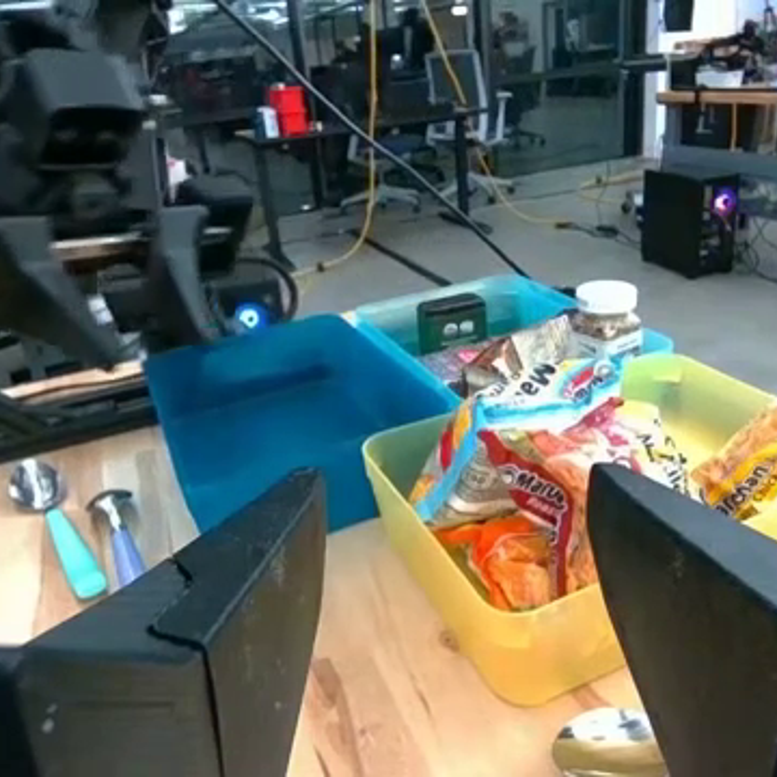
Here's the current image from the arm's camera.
The blue handle at (85, 573), relative to the gripper: left side or right side? Tell me briefly. Left, I think.
The yellow bin at (540, 650): left or right of the hand? Tell me briefly. It's right for the yellow bin at (540, 650).
How far does the hand need to go straight ahead to be even with the yellow bin at (540, 650) (cm)? Tell me briefly. Still 15.6 cm.
Please estimate how far the blue handle at (85, 573) lies ahead of the gripper tips along its pointing axis. Give it in cm. Tell me briefly. About 27.5 cm.
From the gripper's perspective, how far above or below its aim is the blue handle at (85, 573) (cm)? Tell me briefly. A correction of 21.1 cm down.
